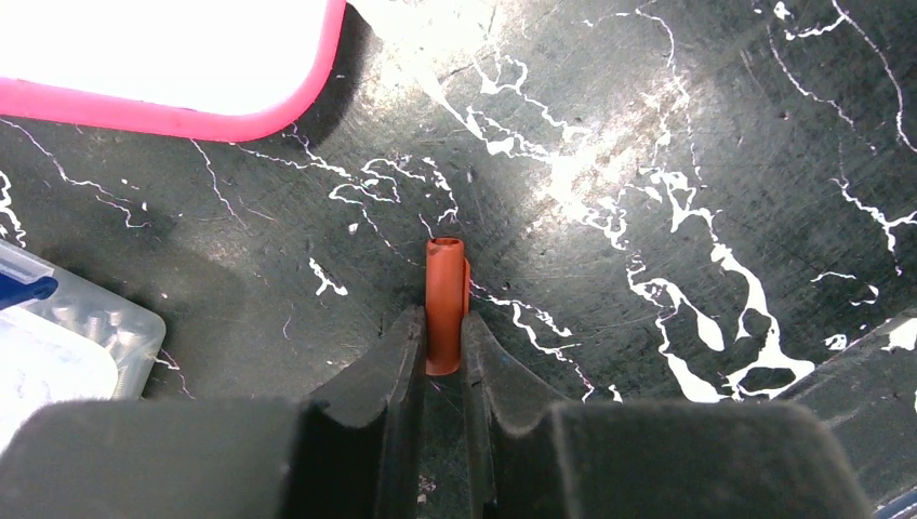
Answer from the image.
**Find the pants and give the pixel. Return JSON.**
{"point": null}

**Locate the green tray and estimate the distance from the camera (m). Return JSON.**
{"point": null, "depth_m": null}

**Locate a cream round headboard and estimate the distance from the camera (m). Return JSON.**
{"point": null, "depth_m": null}

**Give me the longest visible dimension of the orange marker cap. Answer in m. Return JSON.**
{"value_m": 0.042}

